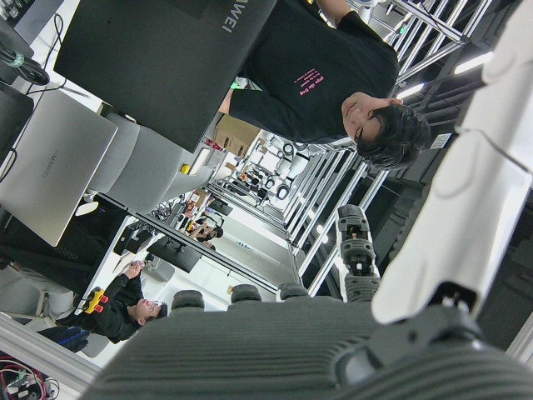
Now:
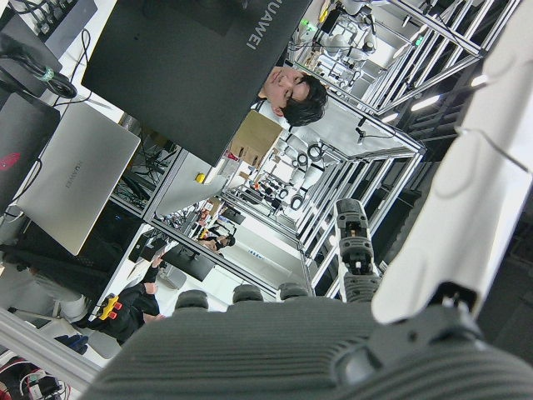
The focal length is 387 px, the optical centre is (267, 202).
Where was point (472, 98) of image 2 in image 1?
moved
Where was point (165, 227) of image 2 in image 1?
[150, 219]
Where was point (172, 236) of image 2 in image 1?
[158, 228]
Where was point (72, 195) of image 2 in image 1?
[49, 185]
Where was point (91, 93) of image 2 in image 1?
[65, 80]
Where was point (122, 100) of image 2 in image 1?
[96, 86]
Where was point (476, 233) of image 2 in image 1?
moved
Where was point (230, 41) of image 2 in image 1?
[206, 23]
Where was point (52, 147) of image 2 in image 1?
[26, 137]
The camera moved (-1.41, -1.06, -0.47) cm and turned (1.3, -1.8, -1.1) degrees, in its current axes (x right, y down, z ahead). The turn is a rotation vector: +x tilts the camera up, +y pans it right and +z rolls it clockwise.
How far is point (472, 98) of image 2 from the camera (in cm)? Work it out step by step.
Same point in image 1: it moved, so can't triangulate
Depth ≈ 12.3 cm
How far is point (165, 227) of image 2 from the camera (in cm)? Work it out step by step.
Same point in image 1: (150, 219)
Lens distortion: small
Corrected for the turn = (150, 219) rotated by (-1.3, 1.8, 1.1) degrees = (163, 225)
Disparity in x = 163 - 165 = -2 px, too small to triangulate
Depth ≈ 228.8 cm
